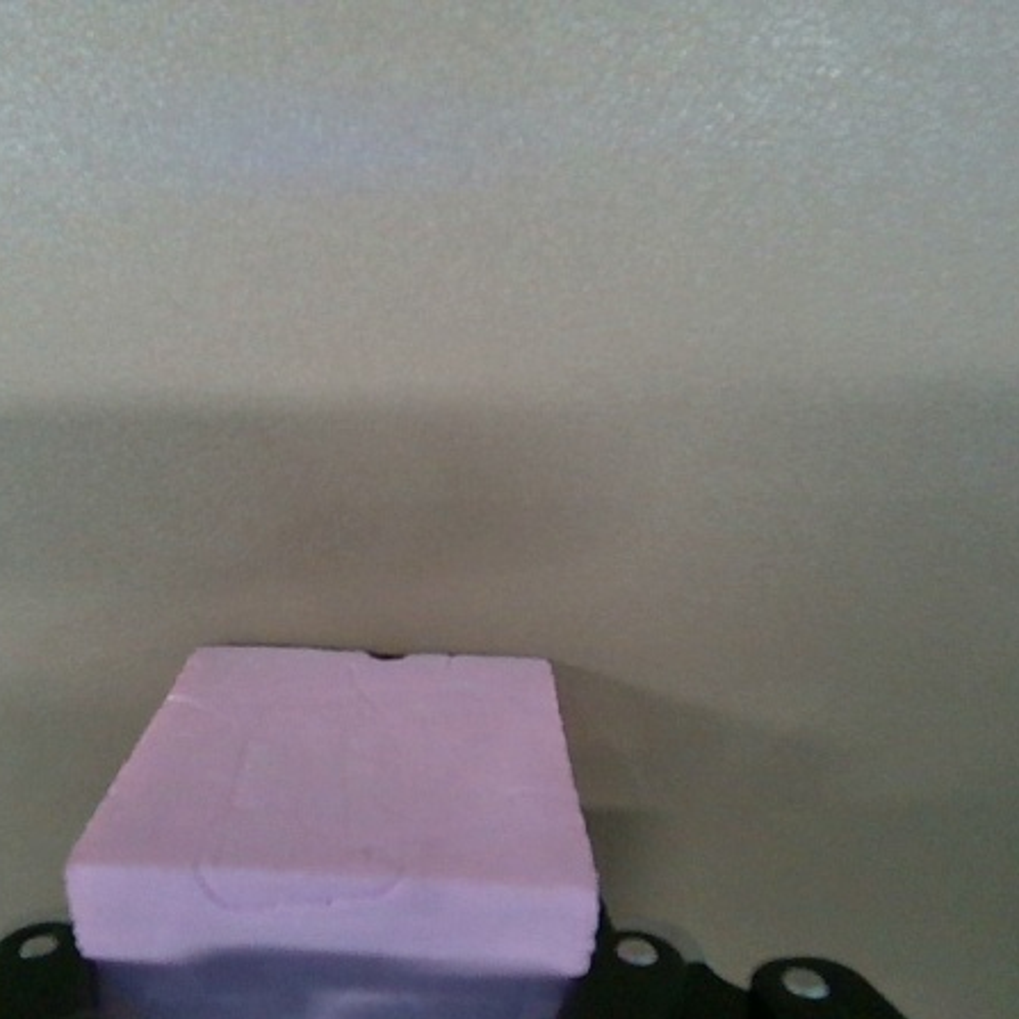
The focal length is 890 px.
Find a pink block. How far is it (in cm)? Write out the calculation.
Position in the image: (313, 799)
Endpoints: (101, 802), (579, 816)
Apparent span = √((579 − 101)² + (816 − 802)²) = 478 px
Physical span ≈ 6.2 cm
Distance = focal length × physical span ÷ apparent span = 890 × 6.2 ÷ 478 = 11.5 cm
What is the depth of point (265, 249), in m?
0.133
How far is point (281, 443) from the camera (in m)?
0.142
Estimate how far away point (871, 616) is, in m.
0.143
